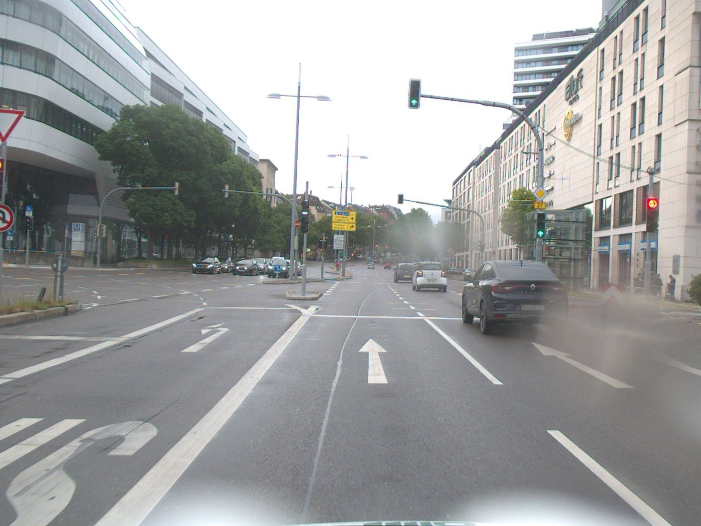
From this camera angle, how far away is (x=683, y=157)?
44.8 metres

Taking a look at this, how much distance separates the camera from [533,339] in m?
14.3

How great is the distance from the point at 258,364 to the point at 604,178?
2203 inches

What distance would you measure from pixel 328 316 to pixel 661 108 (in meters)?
39.2

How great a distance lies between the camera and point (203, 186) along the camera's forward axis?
71.7m

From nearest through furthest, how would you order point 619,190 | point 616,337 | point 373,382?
point 373,382 → point 616,337 → point 619,190

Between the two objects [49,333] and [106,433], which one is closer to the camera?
[106,433]

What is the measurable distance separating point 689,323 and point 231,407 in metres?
15.2

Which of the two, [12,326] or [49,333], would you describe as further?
[12,326]

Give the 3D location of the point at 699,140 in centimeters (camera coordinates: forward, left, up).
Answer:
(4410, -2222, 742)

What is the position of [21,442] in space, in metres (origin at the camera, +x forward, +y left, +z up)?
(6.06, 2.75, -1.43)

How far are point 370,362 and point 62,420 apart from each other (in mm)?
5161

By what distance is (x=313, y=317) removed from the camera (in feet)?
62.7

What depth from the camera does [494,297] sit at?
14357mm

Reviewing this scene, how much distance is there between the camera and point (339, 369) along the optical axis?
10238mm

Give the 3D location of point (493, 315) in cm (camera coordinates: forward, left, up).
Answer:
(1455, -298, -103)

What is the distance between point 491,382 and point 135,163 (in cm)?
6276

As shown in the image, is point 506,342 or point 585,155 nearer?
point 506,342

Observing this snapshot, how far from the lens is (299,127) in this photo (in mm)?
49647

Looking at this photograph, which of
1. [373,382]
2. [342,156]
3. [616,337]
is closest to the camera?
[373,382]

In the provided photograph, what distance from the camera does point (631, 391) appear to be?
8.62m

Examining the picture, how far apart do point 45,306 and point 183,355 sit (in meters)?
8.19

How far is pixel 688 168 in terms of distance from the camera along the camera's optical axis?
44.1 metres
